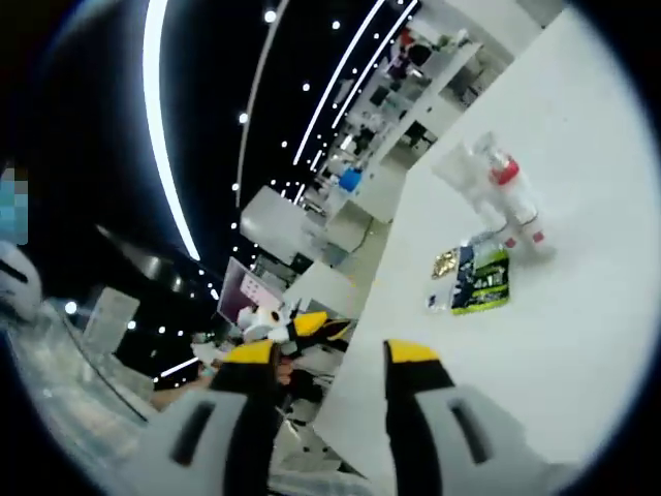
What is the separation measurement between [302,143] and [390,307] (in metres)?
5.346

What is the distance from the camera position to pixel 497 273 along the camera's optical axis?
0.256 meters

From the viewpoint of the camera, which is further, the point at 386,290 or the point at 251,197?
the point at 251,197

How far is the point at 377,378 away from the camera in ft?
1.226

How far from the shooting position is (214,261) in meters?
4.806

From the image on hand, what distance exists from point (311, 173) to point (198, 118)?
3.330 m

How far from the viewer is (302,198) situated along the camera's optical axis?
510.7 centimetres

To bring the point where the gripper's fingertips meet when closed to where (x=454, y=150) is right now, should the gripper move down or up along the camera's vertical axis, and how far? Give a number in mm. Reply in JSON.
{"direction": "up", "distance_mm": 167}

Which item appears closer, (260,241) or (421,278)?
(421,278)

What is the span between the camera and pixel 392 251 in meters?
0.691

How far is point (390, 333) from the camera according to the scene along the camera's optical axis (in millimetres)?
438

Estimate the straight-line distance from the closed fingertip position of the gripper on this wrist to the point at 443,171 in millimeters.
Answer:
218

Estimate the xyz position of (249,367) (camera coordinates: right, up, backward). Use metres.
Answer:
(-0.035, -0.053, -0.079)

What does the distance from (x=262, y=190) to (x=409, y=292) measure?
495.3 centimetres

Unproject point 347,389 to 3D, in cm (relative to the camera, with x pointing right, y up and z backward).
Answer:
(4.0, -34.1, -43.4)

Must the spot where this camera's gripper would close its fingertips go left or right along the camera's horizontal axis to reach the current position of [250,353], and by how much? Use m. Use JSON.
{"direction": "left", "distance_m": 0.050}

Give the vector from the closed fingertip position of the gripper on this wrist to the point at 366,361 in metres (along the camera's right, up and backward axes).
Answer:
(0.071, -0.215, -0.325)

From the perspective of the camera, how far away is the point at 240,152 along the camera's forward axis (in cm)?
313.1

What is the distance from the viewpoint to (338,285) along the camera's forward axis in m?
2.167

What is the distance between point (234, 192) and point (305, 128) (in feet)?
7.855

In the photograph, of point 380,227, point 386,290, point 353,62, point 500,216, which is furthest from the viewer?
point 353,62

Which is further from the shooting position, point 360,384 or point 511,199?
point 360,384

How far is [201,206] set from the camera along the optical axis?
3.347 m

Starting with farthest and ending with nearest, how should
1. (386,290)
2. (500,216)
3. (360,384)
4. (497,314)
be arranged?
(386,290)
(360,384)
(497,314)
(500,216)

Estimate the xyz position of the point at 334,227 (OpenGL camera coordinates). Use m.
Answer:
(0.059, 0.322, -3.862)

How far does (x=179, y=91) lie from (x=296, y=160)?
3.976 m

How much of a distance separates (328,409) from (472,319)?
40.7 centimetres
